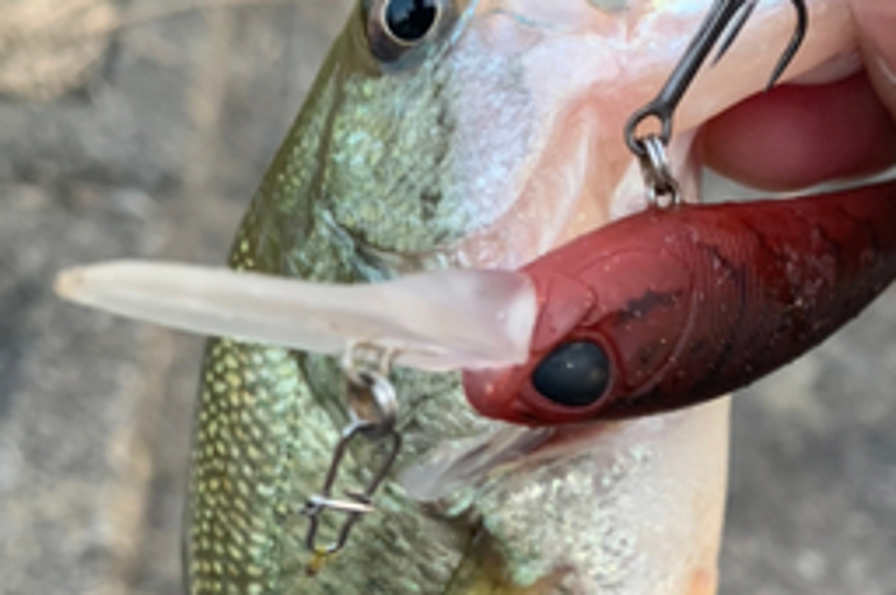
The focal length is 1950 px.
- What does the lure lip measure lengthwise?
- 4.2cm
